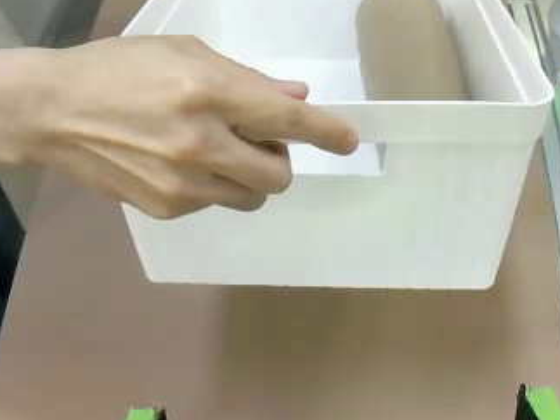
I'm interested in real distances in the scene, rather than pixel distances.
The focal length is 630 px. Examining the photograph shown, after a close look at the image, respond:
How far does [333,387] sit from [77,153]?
0.388 metres

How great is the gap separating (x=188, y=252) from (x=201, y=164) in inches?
6.57

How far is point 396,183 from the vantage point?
0.349m

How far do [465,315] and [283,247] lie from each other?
0.271m

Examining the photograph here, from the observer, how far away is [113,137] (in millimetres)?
252

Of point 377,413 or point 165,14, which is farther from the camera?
point 377,413

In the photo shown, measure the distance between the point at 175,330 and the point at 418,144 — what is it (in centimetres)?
38.5

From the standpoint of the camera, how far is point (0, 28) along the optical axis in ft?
6.881

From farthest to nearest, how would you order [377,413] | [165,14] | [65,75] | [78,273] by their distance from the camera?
1. [78,273]
2. [377,413]
3. [165,14]
4. [65,75]

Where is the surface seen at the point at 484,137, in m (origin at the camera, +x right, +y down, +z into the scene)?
(0.108, -0.038, 0.321)

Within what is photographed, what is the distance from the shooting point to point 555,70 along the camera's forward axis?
901 mm

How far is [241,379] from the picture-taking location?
0.592 meters

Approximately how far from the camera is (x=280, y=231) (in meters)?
0.388

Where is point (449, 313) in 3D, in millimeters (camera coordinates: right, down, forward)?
(165, 100, 592)

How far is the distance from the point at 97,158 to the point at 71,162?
0.048 ft

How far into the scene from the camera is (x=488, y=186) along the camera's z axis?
34.7 cm

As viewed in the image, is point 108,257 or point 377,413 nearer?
point 377,413

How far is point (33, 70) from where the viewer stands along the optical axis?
257 mm

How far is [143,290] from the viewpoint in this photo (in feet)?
2.159

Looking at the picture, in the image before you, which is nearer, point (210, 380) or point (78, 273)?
point (210, 380)

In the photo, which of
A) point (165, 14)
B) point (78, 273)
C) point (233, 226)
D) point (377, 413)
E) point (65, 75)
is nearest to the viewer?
point (65, 75)

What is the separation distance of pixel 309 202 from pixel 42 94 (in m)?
0.169

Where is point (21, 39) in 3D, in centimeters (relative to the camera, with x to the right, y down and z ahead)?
(-95.7, -63.9, 215.2)
